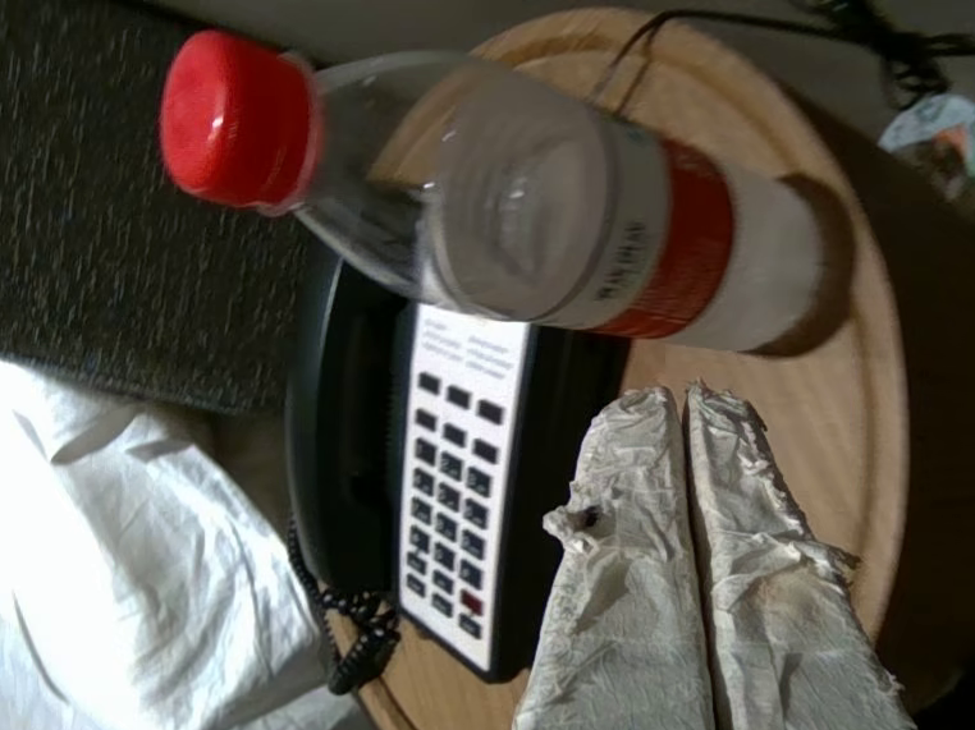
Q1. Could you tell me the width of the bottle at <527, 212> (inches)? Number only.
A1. 2.4

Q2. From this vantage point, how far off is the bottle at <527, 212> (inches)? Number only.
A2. 7.8

